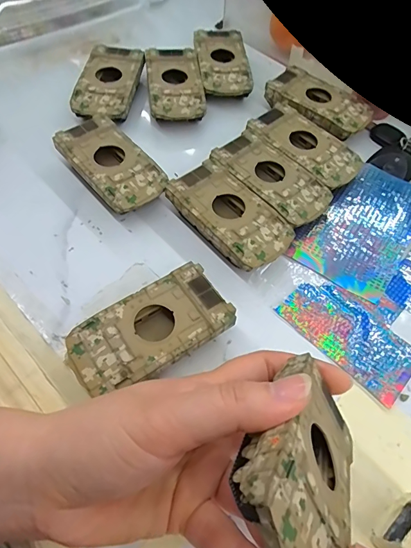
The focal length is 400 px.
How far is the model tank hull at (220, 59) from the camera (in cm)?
40.7
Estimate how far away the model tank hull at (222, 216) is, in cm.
30.1
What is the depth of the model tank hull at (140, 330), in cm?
24.9
